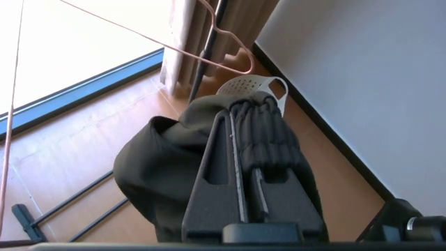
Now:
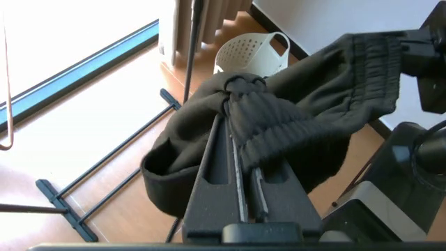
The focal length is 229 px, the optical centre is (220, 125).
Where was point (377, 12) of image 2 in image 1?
[372, 69]
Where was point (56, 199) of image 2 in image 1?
[31, 227]
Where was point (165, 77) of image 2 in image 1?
[162, 106]
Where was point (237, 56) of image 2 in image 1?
[236, 93]
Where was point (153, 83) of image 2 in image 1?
[149, 112]
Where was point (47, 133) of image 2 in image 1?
[33, 153]
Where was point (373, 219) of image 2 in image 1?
out of view
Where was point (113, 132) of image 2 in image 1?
[102, 157]
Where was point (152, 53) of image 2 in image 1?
[152, 80]
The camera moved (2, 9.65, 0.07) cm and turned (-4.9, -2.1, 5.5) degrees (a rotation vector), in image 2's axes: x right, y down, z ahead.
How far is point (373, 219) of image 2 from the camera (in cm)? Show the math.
Match in image 1: out of view, so can't triangulate
Estimated depth ~ 43.9 cm
